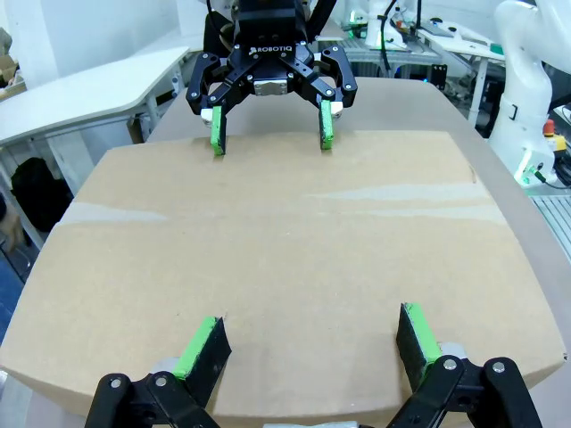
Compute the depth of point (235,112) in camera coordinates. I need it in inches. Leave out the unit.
22.5
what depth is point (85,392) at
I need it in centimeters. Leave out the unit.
11.8
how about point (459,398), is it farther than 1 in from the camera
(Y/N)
Y
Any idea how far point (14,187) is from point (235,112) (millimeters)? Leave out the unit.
1439
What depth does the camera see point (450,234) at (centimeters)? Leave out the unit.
18.3
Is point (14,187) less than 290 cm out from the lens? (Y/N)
Y
